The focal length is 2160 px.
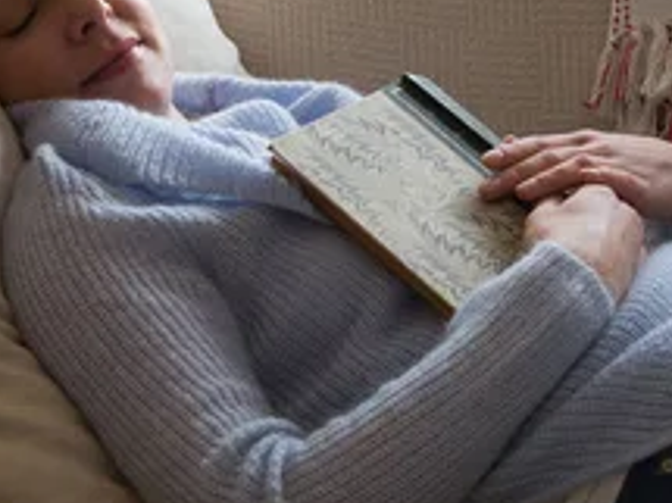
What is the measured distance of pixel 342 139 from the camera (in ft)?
5.16

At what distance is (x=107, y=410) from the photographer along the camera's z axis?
1376mm

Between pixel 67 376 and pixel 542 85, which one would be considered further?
pixel 542 85

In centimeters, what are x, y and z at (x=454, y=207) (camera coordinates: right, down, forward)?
(9, -3, 156)

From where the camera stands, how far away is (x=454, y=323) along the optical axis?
4.52ft

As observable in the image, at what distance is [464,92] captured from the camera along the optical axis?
1.96m

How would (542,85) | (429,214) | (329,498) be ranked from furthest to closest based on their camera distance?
(542,85)
(429,214)
(329,498)

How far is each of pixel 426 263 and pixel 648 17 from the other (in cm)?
50

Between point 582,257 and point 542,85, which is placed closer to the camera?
point 582,257

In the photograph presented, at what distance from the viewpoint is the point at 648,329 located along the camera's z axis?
4.65 feet

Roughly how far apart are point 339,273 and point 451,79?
50cm

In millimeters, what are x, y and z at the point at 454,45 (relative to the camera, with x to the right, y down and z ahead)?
(108, -189, 1967)

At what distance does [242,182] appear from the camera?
1528 mm

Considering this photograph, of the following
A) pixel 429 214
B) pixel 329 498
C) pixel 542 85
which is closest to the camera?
pixel 329 498

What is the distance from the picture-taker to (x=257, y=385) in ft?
4.60

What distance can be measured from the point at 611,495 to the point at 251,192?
36 cm

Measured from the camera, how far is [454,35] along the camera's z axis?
1.97 m

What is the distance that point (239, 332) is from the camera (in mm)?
1450

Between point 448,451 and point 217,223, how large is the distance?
0.93 ft

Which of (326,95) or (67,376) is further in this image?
(326,95)

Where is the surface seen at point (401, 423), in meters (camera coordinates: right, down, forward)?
(0.04, 0.10, 1.30)

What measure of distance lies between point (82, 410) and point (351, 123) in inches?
12.7

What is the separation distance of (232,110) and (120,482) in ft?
1.44
